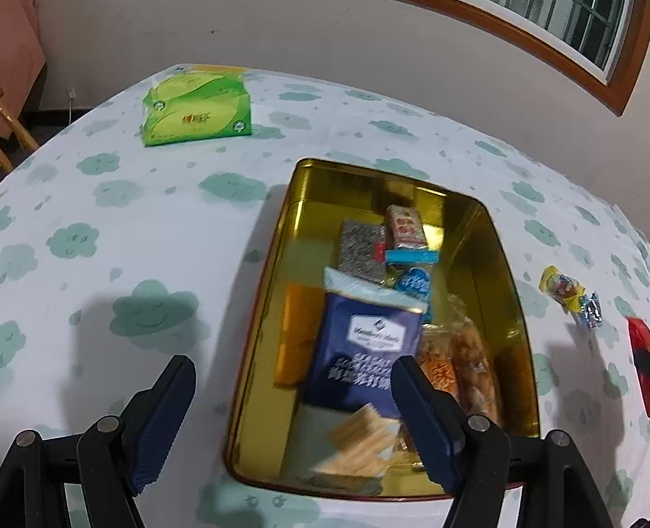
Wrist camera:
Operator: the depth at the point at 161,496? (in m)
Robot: 0.122
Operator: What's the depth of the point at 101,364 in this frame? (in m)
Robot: 0.162
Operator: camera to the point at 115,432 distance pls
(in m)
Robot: 0.059
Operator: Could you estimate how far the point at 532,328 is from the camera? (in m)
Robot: 0.245
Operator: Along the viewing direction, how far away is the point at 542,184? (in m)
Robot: 0.448
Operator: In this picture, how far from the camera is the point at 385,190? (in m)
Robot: 0.269
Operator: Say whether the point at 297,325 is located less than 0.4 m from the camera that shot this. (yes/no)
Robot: Yes
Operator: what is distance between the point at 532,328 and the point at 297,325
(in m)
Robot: 0.220
